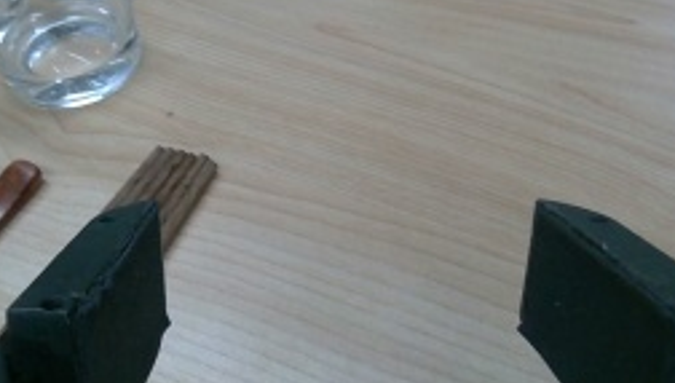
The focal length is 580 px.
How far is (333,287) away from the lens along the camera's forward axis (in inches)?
7.84

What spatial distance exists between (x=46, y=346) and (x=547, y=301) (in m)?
0.074

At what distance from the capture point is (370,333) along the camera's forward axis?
189 millimetres

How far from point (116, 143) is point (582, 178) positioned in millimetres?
188

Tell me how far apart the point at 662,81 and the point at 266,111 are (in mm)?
173

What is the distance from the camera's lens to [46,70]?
238 mm

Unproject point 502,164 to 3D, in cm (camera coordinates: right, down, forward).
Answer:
(6.4, -1.0, 23.4)

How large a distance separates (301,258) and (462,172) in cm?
7.3

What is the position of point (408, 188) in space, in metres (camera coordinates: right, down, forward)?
(0.027, -0.001, 0.226)

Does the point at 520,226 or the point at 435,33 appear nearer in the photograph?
the point at 520,226

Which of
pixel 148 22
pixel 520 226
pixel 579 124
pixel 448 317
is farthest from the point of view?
pixel 148 22

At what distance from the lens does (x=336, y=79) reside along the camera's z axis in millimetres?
264

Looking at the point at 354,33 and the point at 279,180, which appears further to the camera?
the point at 354,33

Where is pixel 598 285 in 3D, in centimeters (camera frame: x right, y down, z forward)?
(3.6, 1.3, 8.4)

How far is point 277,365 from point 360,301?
0.035 meters

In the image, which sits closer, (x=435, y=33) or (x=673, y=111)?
(x=673, y=111)

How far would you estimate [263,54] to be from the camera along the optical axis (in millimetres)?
275

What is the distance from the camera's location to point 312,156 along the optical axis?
23.5 cm

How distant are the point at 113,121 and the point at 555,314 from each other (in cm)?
20.8

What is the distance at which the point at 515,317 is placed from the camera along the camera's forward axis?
193mm

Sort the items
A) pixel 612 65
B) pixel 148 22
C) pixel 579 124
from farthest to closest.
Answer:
pixel 148 22, pixel 612 65, pixel 579 124

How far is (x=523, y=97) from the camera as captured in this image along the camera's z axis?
0.844 ft

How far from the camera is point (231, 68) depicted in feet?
0.881
